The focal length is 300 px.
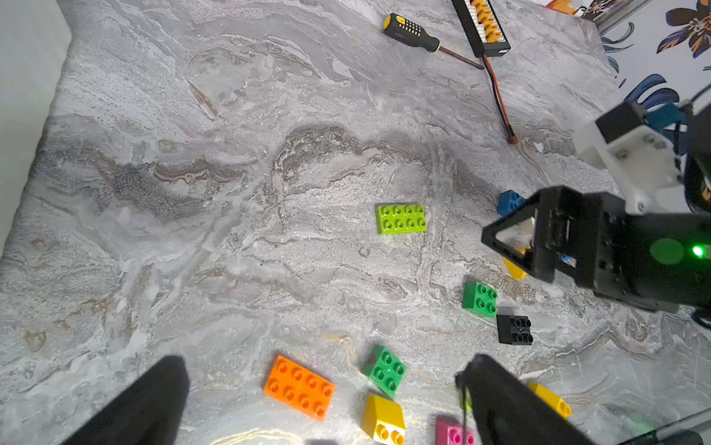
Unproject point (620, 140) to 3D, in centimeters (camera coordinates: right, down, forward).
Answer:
(22.3, -6.6, 27.5)

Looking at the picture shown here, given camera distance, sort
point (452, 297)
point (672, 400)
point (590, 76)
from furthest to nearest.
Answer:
point (590, 76), point (672, 400), point (452, 297)

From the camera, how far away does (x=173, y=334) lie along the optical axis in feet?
0.863

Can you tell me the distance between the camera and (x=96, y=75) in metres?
0.276

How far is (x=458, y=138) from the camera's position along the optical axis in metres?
0.457

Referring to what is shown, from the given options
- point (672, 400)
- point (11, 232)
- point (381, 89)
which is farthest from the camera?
point (672, 400)

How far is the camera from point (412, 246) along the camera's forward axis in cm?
38.5

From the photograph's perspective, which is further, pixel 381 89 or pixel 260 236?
pixel 381 89

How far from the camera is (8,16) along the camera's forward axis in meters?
0.184

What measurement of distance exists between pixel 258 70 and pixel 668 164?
0.393 m

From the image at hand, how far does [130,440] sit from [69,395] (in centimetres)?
24.6

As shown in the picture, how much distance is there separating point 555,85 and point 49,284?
0.778 metres

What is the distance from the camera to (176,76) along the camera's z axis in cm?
30.8

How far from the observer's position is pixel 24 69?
0.686 ft

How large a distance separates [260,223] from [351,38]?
11.16 inches

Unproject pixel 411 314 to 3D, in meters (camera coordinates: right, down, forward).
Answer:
(0.062, 0.098, 0.365)

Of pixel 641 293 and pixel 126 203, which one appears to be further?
pixel 126 203

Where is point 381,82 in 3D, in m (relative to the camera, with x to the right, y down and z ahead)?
(0.035, -0.187, 0.422)

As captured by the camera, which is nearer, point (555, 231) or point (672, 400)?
point (555, 231)

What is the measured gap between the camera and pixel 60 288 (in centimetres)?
23.5

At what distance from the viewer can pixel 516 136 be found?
20.08 inches

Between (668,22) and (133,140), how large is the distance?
99.0 centimetres

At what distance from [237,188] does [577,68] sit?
0.709 m
